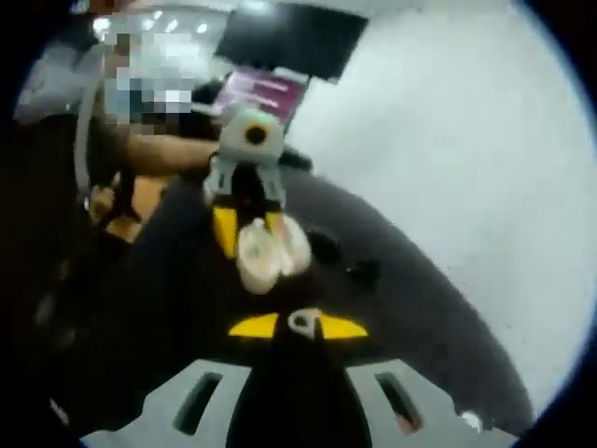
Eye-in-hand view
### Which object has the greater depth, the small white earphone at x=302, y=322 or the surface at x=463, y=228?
the surface at x=463, y=228

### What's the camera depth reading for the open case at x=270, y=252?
14.1cm

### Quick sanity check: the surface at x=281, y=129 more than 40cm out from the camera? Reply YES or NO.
NO

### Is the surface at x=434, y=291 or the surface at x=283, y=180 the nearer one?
the surface at x=434, y=291

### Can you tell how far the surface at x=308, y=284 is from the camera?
19.0cm

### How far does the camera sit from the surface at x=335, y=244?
25.9cm

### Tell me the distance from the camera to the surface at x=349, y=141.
109.5cm

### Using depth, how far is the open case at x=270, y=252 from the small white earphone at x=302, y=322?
5.4cm

